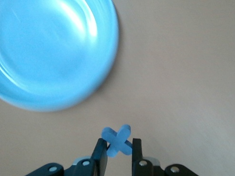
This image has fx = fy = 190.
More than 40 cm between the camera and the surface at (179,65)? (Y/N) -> N
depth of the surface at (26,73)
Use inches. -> ~10.4 in
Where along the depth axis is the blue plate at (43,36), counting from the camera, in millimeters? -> ~254 mm
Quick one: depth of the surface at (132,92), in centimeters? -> ~25.4 cm
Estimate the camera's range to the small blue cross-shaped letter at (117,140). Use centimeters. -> ~15.2 cm
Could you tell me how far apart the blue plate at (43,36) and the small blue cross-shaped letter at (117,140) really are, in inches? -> ~7.1 in
